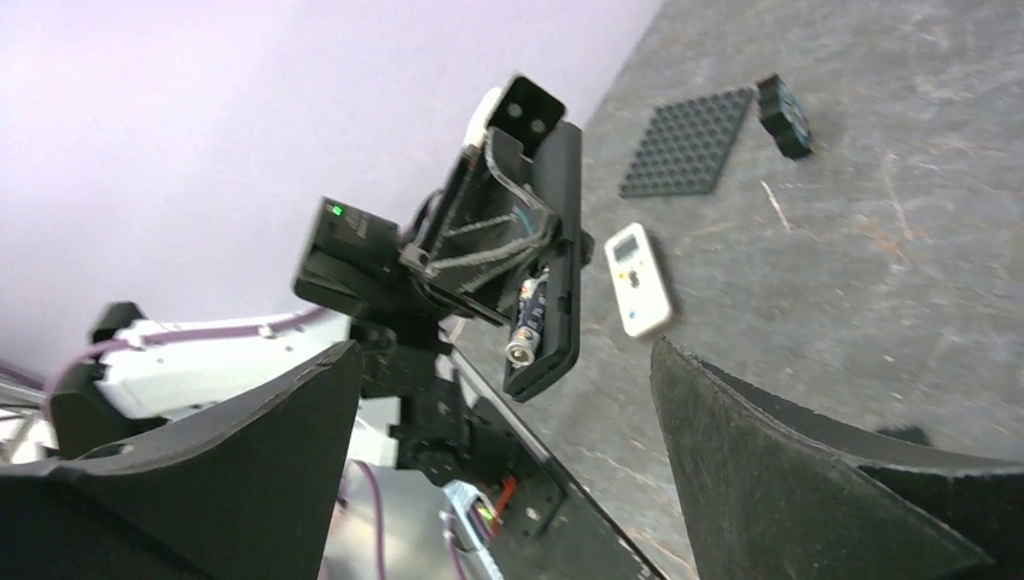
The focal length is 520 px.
A gripper closing on the remote at (645, 307) needs an opening of about 5.1 cm.
From the viewpoint of this photo, the remote at (645, 307) is 49.9 cm away.
Measured from the camera, the dark grey square studded plate at (694, 126) is 59.1 cm away.
A straight line from the battery at (524, 343) to the remote at (645, 307) would be 33.5 cm long.
